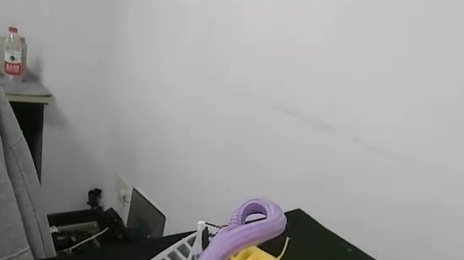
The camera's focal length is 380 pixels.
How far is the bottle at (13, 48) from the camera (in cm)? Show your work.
True span ≈ 24.7 cm
Endpoints: (13, 27), (13, 79)
Apparent span = 79 - 27 = 52 px
Distance = focal length · true span / apparent span = 380 · 24.7 / 52 = 180.5 cm
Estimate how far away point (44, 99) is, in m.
1.760
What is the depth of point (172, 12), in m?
1.409
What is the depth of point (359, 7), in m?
0.847
